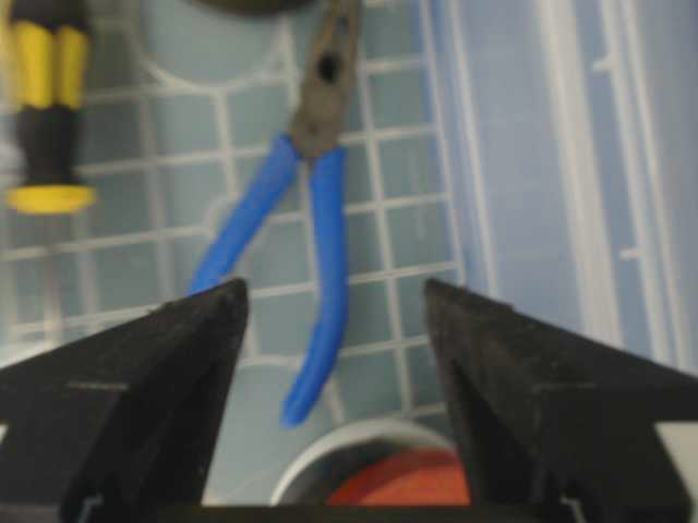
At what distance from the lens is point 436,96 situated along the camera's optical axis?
0.26 metres

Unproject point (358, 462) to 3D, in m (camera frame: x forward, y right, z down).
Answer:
(0.245, 0.005, 0.066)

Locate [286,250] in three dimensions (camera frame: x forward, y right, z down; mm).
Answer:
(251, -21, -8)

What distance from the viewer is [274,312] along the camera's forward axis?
250mm

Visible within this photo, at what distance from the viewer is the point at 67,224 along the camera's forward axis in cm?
24.7

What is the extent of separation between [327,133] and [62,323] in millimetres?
112

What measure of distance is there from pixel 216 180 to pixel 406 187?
0.222ft

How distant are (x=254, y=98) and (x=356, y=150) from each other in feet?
0.14

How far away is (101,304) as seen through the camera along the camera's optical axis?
246mm

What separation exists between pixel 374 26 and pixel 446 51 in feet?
0.09

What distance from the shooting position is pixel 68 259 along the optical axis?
24.6cm

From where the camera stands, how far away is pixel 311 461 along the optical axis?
24.6 cm

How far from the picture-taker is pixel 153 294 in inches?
9.73

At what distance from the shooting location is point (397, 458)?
0.24 m

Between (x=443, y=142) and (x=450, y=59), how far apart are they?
0.03 metres

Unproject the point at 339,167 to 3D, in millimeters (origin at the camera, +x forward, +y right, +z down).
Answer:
(242, -2, -36)

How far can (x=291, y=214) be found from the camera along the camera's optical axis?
0.25 metres

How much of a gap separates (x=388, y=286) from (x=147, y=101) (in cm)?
10.8
